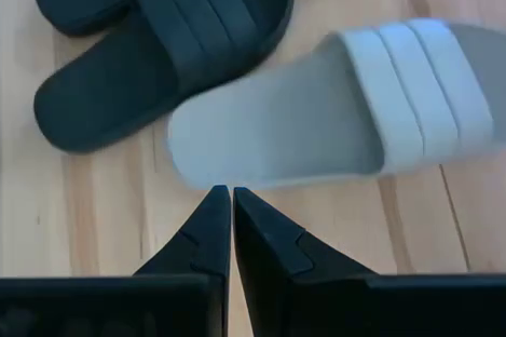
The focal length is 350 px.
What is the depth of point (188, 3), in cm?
25.1
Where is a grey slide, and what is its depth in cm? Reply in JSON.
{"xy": [414, 93], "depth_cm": 20.5}
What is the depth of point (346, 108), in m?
0.26
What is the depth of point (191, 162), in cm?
26.6
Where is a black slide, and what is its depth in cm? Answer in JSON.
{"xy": [203, 27], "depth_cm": 24.6}
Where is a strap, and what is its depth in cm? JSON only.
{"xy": [193, 9], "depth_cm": 25.0}
